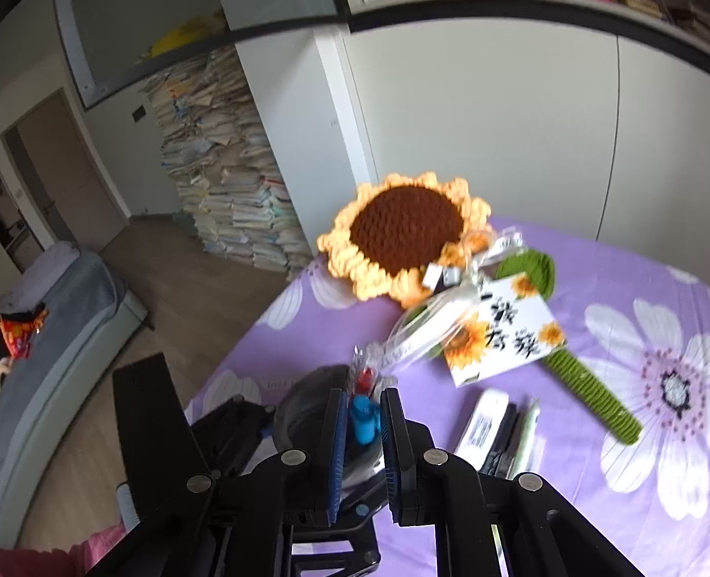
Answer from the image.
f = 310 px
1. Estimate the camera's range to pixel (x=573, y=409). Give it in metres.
Approx. 0.202 metres
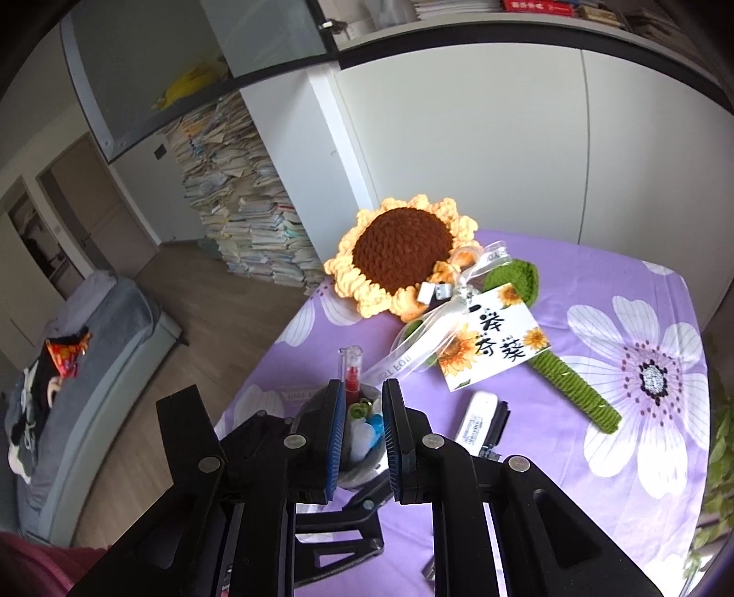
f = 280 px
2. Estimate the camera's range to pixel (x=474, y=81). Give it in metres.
Approx. 0.363 metres
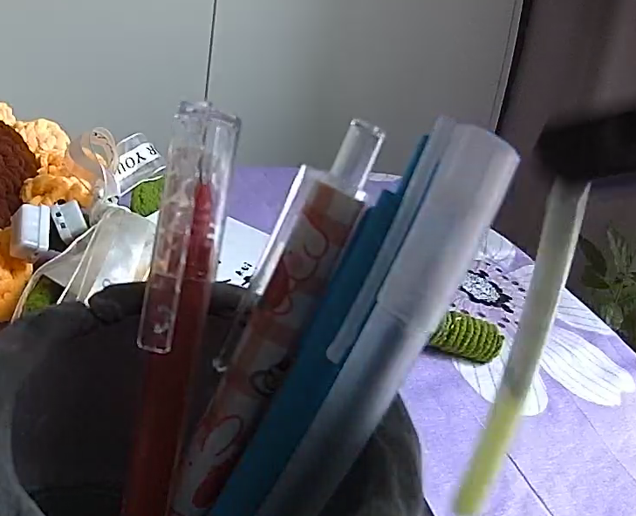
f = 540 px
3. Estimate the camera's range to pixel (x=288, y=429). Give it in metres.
Approx. 0.073 metres
